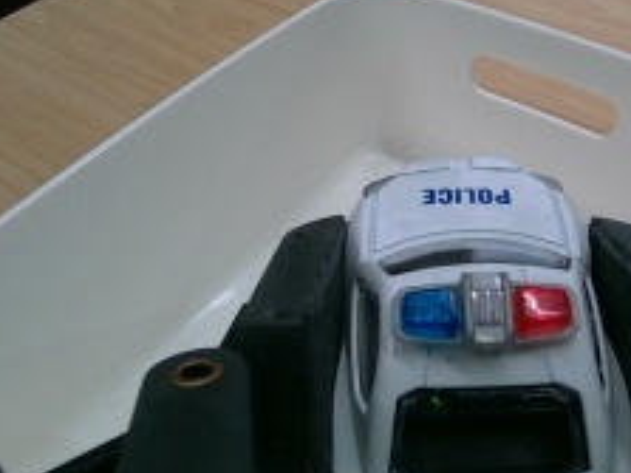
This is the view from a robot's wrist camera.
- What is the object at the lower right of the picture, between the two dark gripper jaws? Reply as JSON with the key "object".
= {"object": "toy police car"}
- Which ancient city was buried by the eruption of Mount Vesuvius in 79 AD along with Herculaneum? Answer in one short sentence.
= Pompeii was buried along with Herculaneum.
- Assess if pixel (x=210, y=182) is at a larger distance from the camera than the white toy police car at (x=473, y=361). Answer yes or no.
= yes
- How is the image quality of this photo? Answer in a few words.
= Low resolution and slightly blurry
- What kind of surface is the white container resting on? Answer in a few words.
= A light wood-grain surface
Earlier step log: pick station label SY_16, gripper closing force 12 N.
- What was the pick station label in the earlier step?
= The pick station label was SY_16.
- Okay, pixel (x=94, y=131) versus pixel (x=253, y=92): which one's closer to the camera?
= pixel (x=253, y=92)
